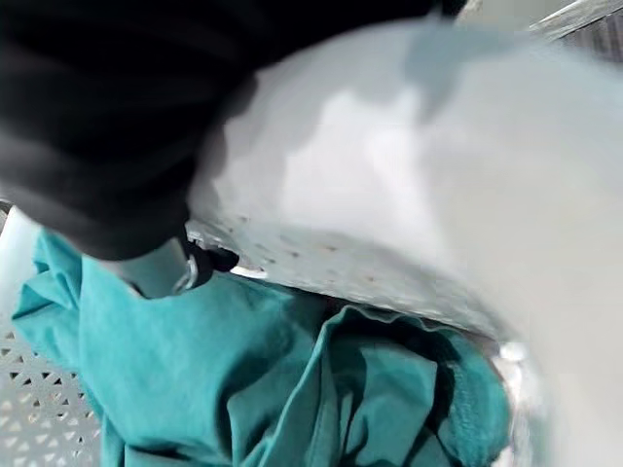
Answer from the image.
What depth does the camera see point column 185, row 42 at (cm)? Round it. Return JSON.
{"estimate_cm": 5}
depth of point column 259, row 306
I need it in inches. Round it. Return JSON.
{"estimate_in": 5}
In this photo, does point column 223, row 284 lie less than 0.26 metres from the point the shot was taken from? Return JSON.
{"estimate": true}
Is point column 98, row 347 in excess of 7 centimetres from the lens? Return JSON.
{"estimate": true}
